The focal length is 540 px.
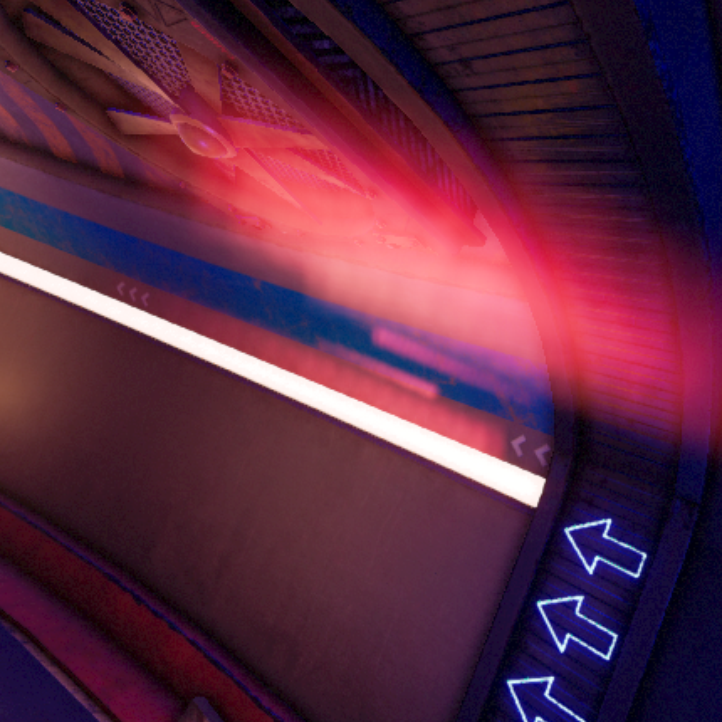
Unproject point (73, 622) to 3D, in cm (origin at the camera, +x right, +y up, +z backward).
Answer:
(-759, -700, -1508)

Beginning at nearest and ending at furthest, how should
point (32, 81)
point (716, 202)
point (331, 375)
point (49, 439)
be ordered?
point (716, 202)
point (32, 81)
point (331, 375)
point (49, 439)

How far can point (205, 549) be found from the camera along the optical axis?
14992mm

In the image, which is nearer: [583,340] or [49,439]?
[583,340]

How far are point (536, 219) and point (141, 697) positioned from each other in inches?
543

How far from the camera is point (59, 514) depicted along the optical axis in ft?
57.3

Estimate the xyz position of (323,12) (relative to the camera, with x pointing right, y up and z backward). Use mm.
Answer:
(-268, 2715, -4273)

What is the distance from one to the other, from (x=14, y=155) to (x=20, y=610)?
12528 mm

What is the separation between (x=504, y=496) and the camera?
1117 centimetres

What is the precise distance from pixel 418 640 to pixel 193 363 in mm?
10160

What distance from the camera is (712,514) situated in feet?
25.8

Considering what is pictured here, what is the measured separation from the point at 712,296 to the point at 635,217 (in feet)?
4.03

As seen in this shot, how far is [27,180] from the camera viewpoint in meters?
17.0

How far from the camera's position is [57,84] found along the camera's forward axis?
8.27 metres

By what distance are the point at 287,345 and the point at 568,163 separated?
33.9ft

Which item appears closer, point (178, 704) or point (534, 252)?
point (534, 252)

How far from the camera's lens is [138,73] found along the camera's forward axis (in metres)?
6.64

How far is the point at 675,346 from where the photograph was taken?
271 inches

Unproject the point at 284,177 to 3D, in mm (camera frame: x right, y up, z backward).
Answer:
(-1254, 3158, -9456)

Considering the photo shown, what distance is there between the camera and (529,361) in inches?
381

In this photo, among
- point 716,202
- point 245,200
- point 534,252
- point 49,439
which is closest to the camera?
point 716,202

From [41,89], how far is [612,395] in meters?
9.72

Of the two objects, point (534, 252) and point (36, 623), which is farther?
point (36, 623)
